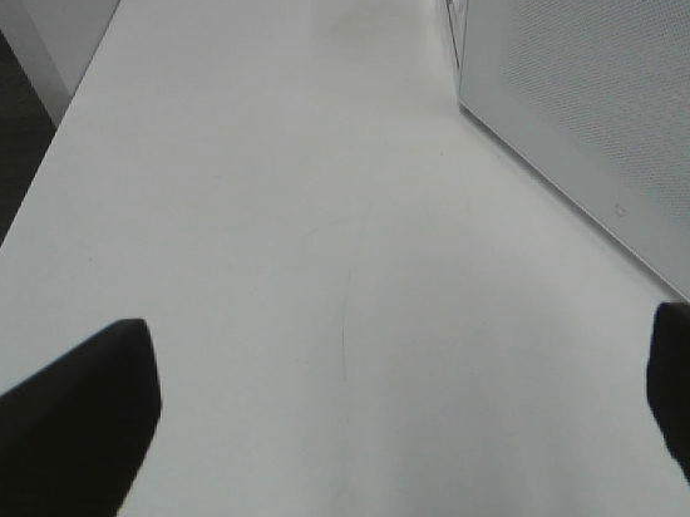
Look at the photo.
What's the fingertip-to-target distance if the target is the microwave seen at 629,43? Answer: 11.4 in
